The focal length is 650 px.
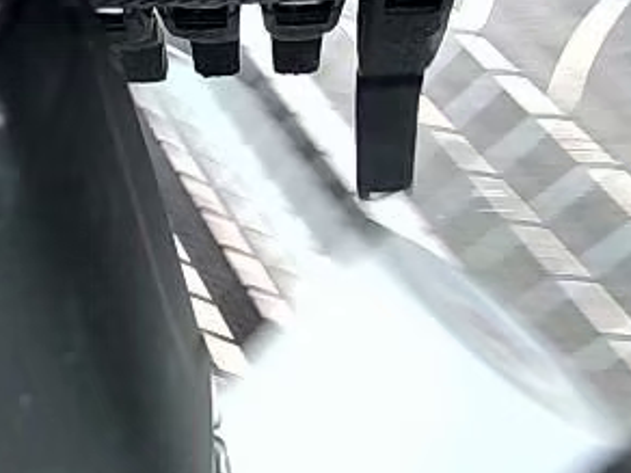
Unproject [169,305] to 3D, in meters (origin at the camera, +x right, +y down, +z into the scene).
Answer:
(-0.015, 0.007, 0.068)

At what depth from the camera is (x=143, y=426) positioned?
0.06m

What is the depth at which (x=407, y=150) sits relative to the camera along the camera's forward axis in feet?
0.50

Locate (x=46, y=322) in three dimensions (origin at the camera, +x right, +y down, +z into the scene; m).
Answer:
(-0.022, 0.007, 0.053)

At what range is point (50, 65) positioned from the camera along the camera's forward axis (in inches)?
1.98

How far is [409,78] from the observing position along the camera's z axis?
141 millimetres

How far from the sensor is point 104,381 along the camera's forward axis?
58mm

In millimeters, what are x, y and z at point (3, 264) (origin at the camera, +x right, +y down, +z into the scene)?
(-24, 2, 49)

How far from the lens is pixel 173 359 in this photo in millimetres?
67

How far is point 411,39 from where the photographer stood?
0.416 ft

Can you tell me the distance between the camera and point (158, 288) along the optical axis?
2.56 inches

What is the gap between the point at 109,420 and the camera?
0.195ft
